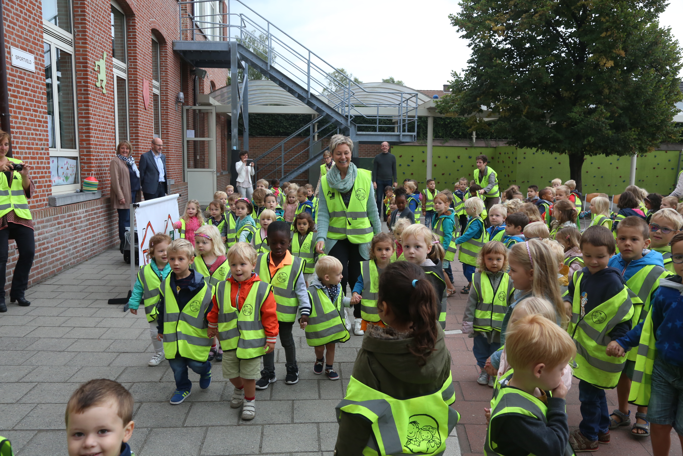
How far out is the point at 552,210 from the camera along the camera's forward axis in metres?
8.11

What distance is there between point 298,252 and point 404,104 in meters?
18.0

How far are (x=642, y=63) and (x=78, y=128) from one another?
1573 cm

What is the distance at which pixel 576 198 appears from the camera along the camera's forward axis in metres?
9.05

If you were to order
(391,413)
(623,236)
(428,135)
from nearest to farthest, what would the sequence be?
(391,413), (623,236), (428,135)

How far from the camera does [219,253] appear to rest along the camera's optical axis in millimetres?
4922

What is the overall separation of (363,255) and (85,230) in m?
5.96

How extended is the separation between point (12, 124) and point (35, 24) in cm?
164

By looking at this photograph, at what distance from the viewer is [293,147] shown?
81.1ft

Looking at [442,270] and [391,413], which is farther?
[442,270]

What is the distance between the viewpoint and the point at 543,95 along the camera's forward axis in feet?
55.2

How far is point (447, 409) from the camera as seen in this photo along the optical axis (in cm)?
210

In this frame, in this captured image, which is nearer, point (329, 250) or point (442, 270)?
point (442, 270)

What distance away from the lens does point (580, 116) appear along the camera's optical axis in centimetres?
1555

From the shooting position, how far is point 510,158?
23.7 m

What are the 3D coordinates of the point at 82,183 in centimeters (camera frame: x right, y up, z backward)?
(-467, 81, -925)

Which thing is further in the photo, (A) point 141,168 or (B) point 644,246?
(A) point 141,168

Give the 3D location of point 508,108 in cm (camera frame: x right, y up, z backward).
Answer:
(557, 398, -1703)

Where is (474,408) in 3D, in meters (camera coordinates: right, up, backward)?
(1.00, -1.35, -3.84)

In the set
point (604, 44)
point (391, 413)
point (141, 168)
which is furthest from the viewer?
point (604, 44)

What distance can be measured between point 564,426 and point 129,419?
5.37 feet

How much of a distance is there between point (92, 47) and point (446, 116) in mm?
13453

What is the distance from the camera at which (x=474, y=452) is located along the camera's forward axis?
3.26 m
